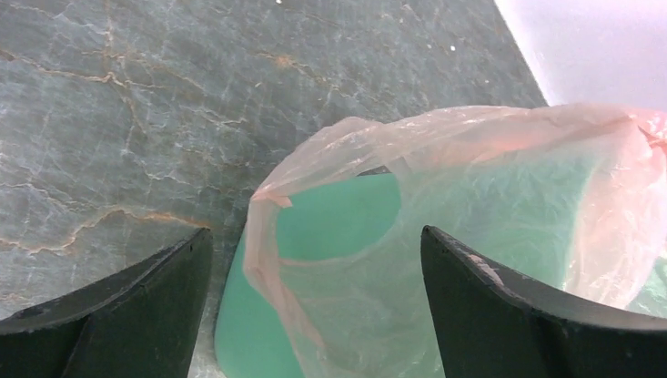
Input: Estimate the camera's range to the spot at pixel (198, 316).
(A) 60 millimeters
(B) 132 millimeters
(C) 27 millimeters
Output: (B)
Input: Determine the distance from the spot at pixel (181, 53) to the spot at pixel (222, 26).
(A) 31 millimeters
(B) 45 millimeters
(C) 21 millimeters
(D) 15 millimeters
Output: (B)
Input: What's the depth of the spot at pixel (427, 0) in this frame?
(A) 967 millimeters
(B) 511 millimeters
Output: (B)
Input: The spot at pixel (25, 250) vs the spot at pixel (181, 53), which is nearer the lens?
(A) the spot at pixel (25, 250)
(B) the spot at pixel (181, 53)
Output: (A)
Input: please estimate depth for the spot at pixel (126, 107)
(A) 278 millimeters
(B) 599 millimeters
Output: (A)
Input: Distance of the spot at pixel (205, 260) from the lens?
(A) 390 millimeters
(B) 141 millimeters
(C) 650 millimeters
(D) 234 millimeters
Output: (B)
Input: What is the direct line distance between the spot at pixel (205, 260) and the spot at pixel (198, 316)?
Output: 20 millimeters
